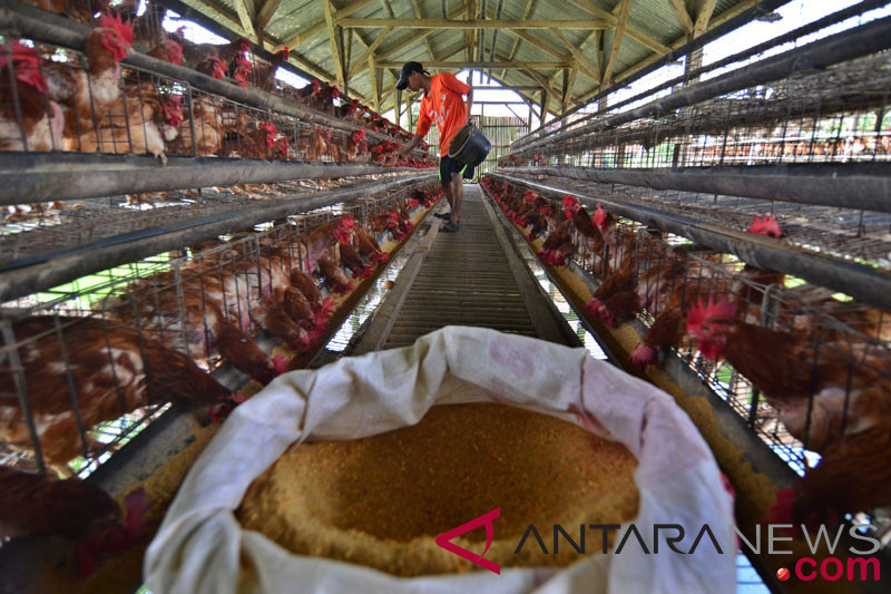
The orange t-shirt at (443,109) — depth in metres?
Approx. 4.58m
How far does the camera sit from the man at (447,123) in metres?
Approx. 4.59m
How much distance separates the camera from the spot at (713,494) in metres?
Approx. 1.25m
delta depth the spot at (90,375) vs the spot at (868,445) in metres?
Approx. 0.27m
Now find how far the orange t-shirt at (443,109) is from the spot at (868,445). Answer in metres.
Approx. 3.89m
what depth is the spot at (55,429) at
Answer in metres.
Approx. 1.63m
